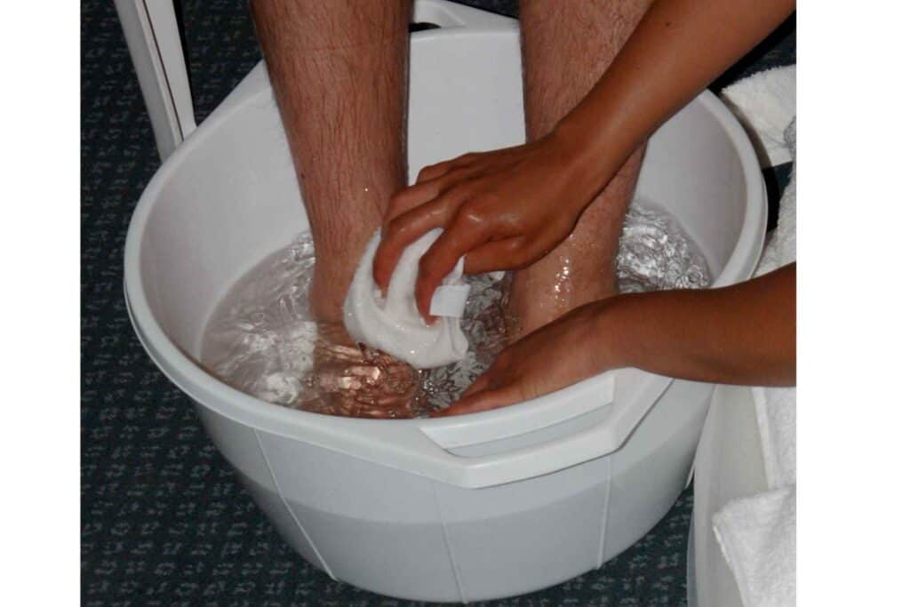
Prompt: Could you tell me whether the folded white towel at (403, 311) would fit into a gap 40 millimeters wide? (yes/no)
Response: no

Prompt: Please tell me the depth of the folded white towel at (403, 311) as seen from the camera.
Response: 57.0 inches

